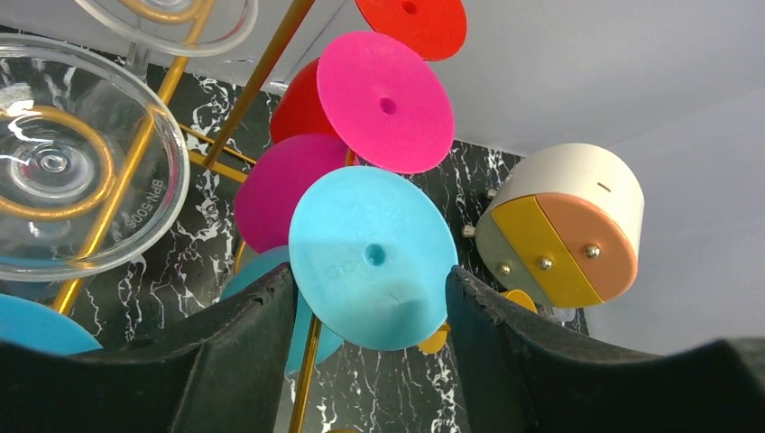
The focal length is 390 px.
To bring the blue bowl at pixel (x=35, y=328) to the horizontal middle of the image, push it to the right.
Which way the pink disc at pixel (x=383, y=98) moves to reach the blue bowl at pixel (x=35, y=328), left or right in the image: left.
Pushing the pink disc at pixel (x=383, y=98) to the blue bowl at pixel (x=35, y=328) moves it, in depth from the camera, closer
